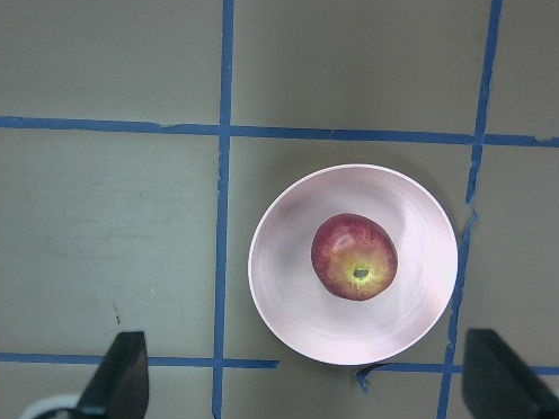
Q1. Depth of the spot at pixel [423, 216] from the viewer in cm? Use a full sentence.
A1. The camera is separated from the spot at pixel [423, 216] by 49.7 centimetres.

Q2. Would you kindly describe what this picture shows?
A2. The picture shows a red apple in a pale pink bowl on a greyish surface marked with a grid of blue tape, with dark gripper fingers at the lower edges.

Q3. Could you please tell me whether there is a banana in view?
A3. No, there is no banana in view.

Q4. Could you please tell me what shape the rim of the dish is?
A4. The rim of the dish is round.

Q5. Which is more close to camera, the spot at pixel [517, 78] or the spot at pixel [520, 379]? Use a full sentence.
A5. In the comparison between the spot at pixel [517, 78] and the spot at pixel [520, 379], the closer to the camera is the spot at pixel [520, 379].

Q6. For this image, determine the depth of the spot at pixel [547, 153]. In cm, please. Use a full sentence.
A6. The camera's distance to the spot at pixel [547, 153] comes out to 50.4 centimetres.

Q7. What's the depth of the apple seen at [354, 258] in this frame in cm? Use a full sentence.
A7. Seen from the camera, the apple seen at [354, 258] lies at a depth of 43.8 centimetres.

